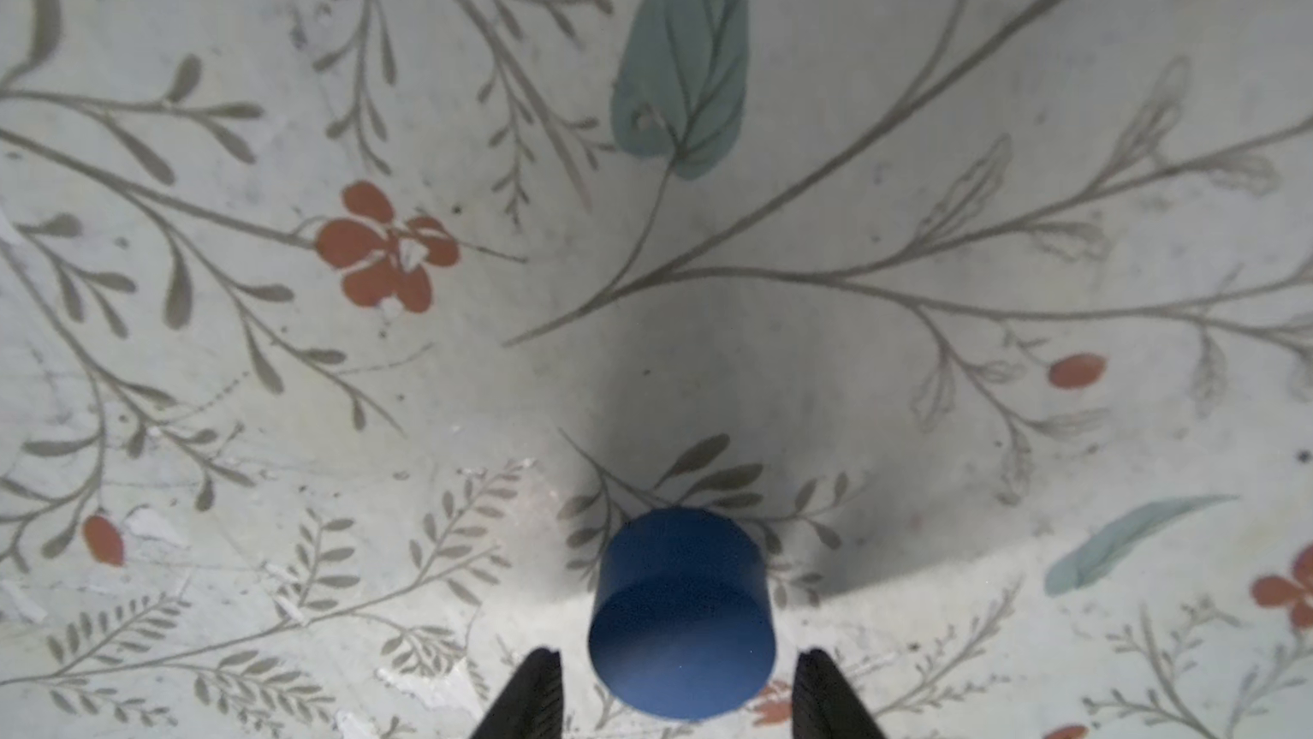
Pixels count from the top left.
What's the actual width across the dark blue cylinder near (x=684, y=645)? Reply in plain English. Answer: I'd estimate 2.8 cm.
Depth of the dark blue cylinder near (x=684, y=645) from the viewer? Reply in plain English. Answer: Estimated at 8.9 cm.
